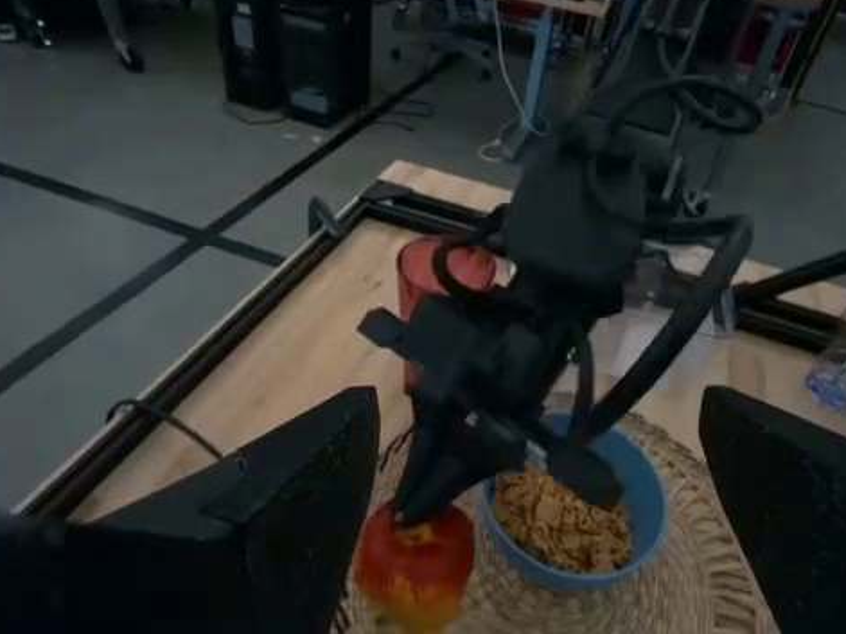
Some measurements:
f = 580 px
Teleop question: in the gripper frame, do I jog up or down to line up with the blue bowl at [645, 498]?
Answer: It's down in the gripper's frame.
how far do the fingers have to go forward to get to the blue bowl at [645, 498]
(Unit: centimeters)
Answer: 30.8 cm ahead.
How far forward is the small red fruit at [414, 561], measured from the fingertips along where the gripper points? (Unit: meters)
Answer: It's 0.168 m.
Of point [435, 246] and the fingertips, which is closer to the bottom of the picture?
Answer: The fingertips are nearer the bottom of the picture than point [435, 246].
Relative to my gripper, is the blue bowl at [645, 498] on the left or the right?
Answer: Right.
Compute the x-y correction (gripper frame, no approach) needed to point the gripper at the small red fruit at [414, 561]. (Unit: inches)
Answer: Go 2.4 in left and 7.5 in down.
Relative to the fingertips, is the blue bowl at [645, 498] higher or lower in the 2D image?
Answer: In the 2D image, the blue bowl at [645, 498] appears lower than the fingertips.
